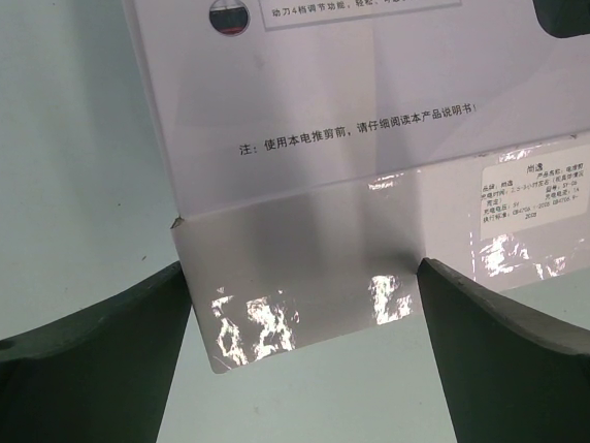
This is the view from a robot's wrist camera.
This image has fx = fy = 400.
In camera coordinates, point (542, 376) has a depth of 0.070 m.
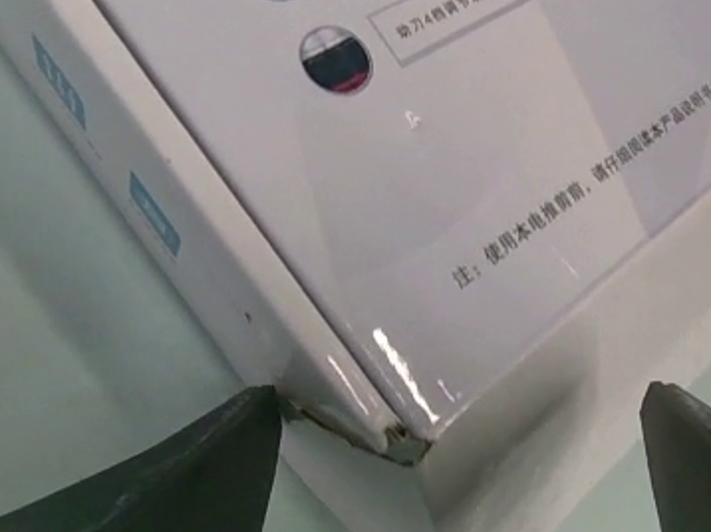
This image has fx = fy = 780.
In camera coordinates, point (525, 30) has a depth of 0.157 m.
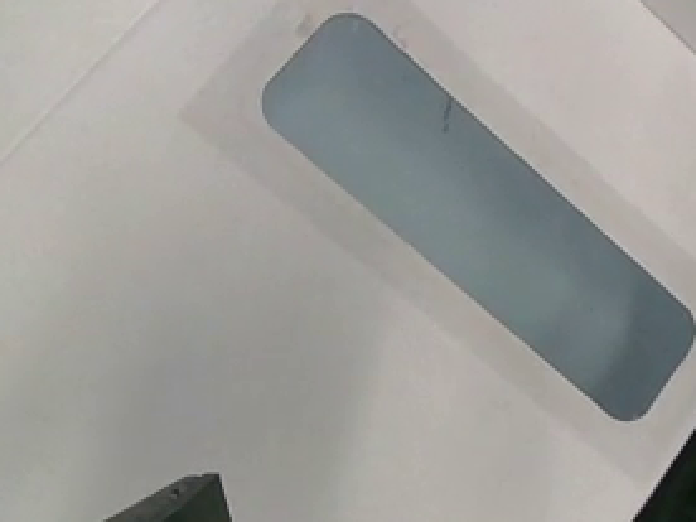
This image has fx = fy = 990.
In camera coordinates, point (41, 36) has a depth of 0.284 m.
